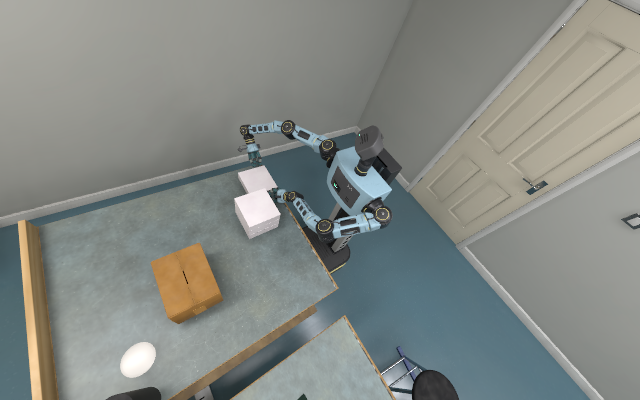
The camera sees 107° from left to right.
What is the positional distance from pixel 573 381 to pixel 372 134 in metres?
3.005

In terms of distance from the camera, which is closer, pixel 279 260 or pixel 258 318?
pixel 258 318

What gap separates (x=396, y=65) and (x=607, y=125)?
5.638ft

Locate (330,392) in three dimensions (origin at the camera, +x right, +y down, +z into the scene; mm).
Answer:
(46, 852, 1057)

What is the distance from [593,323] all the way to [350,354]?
7.095 ft

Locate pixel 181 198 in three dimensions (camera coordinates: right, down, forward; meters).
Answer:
(-0.808, -0.009, 1.395)

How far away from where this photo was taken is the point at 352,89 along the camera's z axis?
8.781 feet

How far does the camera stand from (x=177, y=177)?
7.483 feet

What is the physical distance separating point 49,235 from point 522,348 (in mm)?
3522

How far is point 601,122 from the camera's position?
59.71 inches

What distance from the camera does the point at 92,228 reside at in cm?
119.4

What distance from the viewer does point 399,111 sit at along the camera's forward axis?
2.685 meters

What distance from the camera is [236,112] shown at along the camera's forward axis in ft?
6.846

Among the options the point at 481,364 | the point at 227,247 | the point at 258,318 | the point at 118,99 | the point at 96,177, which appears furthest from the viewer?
the point at 481,364

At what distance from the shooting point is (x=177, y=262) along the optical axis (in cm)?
104.5

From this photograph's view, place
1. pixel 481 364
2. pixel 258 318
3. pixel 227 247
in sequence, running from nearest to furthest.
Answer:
pixel 258 318 → pixel 227 247 → pixel 481 364

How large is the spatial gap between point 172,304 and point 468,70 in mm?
2598

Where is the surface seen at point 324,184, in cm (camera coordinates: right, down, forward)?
(5.1, -17.6, 271.4)

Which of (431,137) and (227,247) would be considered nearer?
(227,247)

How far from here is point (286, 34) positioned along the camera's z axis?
1.789m

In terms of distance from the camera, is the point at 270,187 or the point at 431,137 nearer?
the point at 270,187

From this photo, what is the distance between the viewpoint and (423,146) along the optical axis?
8.491 ft

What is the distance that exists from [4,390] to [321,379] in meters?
1.798
